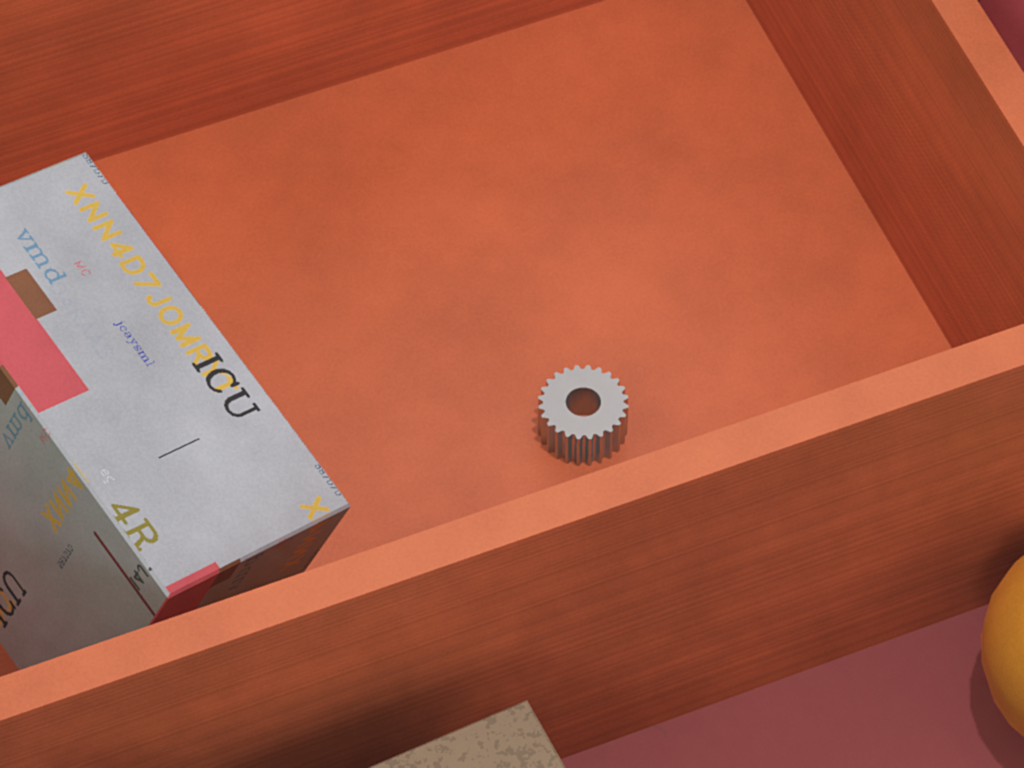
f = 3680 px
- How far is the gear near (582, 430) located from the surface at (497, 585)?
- 13.8 centimeters
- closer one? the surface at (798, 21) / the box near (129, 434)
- The box near (129, 434)
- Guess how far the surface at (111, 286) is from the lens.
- 96.8 centimeters
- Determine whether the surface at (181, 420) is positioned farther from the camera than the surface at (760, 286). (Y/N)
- N
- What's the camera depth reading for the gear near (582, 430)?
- 106.5 centimeters
